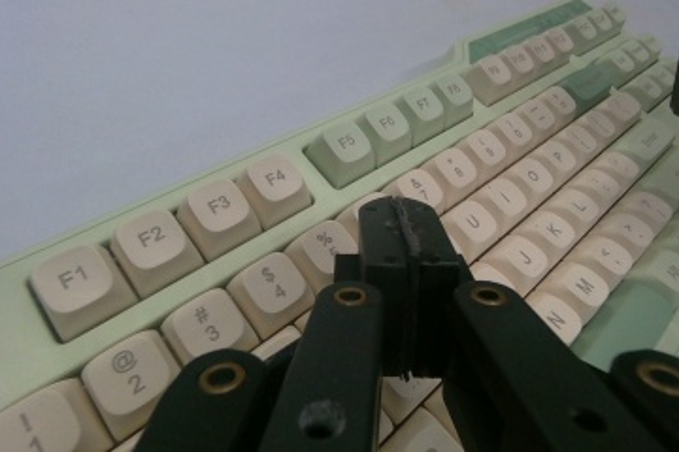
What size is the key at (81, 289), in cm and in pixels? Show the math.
True span ≈ 1.8 cm
Edges: (62, 253), (99, 321)
Span in pixels = √((99 - 62)² + (321 - 253)²) = 77 px
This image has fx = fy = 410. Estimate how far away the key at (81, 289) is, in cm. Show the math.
Depth = focal length · true span / span in pixels = 410 · 1.8 / 77 = 9.6 cm
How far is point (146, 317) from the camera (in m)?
0.101
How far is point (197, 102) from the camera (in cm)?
18.7
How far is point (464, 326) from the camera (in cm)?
6.8
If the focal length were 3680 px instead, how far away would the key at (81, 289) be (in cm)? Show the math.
Depth = focal length · true span / span in pixels = 3680 · 1.8 / 77 = 86.0 cm
